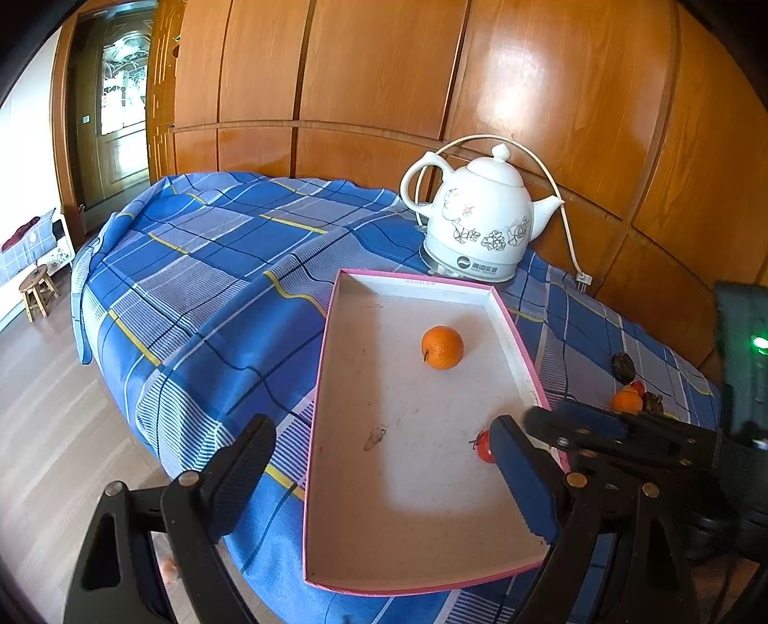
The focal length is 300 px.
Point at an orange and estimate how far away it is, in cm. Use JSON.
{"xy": [442, 347], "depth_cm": 24.9}
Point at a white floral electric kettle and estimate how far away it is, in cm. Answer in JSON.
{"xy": [479, 225], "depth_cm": 33.6}
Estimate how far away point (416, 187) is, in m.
0.539
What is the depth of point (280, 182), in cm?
60.0
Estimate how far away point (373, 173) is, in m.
0.588
